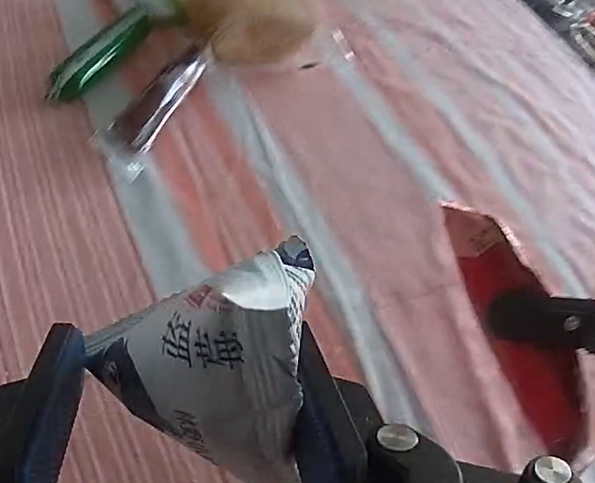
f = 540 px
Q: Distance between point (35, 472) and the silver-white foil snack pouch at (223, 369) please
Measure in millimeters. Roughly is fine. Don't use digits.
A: Thirty-eight millimetres
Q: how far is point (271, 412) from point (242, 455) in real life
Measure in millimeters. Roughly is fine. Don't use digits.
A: Thirteen millimetres
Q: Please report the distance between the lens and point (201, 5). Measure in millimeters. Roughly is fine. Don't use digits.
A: Three hundred twenty-six millimetres
